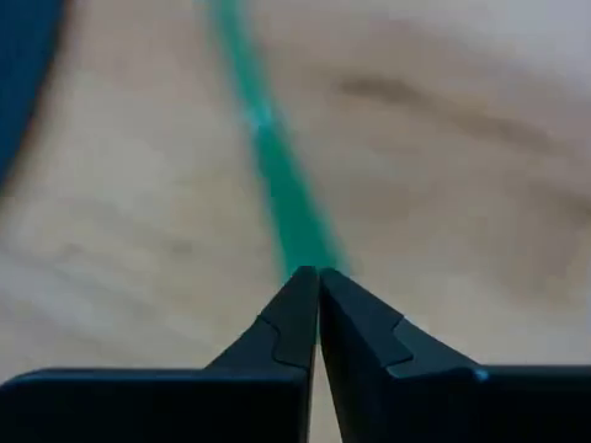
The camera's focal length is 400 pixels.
1. Which one's further back, the spot at (276, 41) or the spot at (154, 356)?
The spot at (154, 356).
2. Please report the distance between the lens and the spot at (275, 362). No need to be exact.
About 2 in.
3. Please tell me whether the spot at (1, 377) or the spot at (576, 291) is farther from the camera.
The spot at (1, 377).
4. Need the closer of the spot at (568, 188) and the spot at (468, 406) to the camera.
The spot at (468, 406).
5. Distance from the spot at (576, 291) to the spot at (154, 356)? No need to be exact.
About 5 in.
6. Tell me the distance between the spot at (1, 377) and the spot at (568, 188). No need to be exact.
About 8 in.
